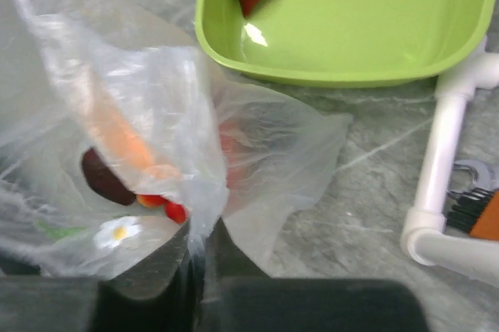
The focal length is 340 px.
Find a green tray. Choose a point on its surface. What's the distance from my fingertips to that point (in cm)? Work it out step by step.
Where the fingertips would meet: at (205, 221), depth ≈ 14.9 cm
Green tray: at (321, 38), depth ≈ 40.7 cm
Forward = object depth − fingertip depth = 40.7 − 14.9 = 25.8 cm
Right of the fingertips ≈ 13.0 cm
Down from the fingertips ≈ -18.6 cm
Distance = √(forward² + right² + down²) = √(25.8² + 13.0² + (-18.6)²) = 34.4 cm
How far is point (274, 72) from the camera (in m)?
0.337
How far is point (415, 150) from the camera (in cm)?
36.4
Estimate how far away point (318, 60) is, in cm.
40.4
